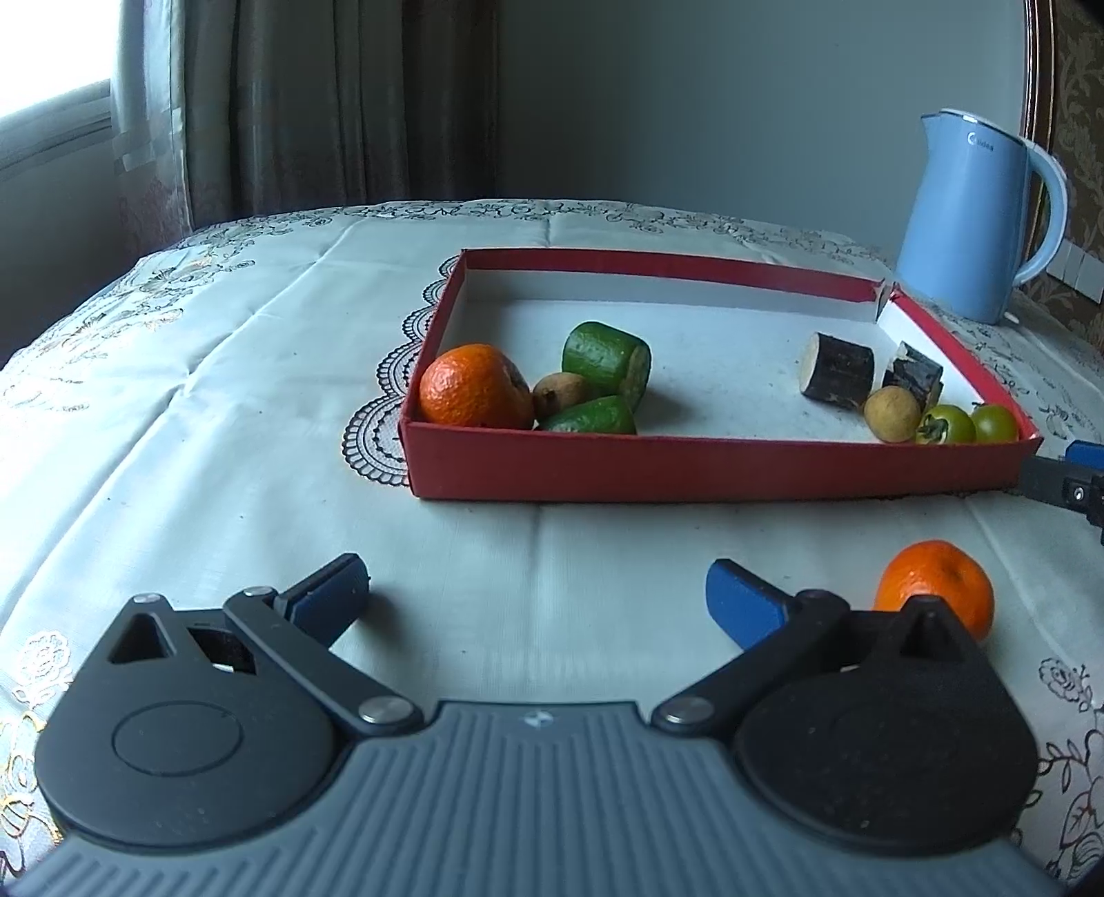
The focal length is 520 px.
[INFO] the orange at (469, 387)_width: 3.9 cm
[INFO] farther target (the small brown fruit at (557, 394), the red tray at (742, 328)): the red tray
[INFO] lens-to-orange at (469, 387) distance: 17.2 cm
